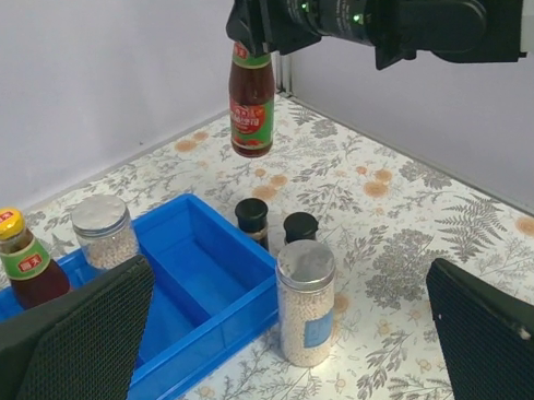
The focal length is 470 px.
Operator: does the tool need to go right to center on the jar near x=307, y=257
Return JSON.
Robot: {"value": true}
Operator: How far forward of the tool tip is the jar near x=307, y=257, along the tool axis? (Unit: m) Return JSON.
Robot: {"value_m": 0.177}
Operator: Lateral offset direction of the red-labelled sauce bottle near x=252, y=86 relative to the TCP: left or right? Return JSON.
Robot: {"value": "left"}
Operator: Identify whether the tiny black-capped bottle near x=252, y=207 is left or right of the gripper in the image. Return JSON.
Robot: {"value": "left"}
